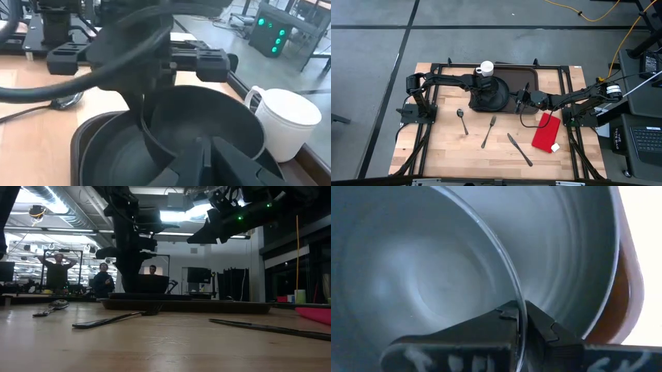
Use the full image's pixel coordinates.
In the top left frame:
1. My fingers vs the plate at pixel (109, 163): how far apart, left to right?
a. left: 10 cm b. right: 10 cm
a
2. In the wrist cam view, is the plate at pixel (109, 163) up or down from where the gripper points, and by how much?
a. down: 11 cm b. up: 11 cm
a
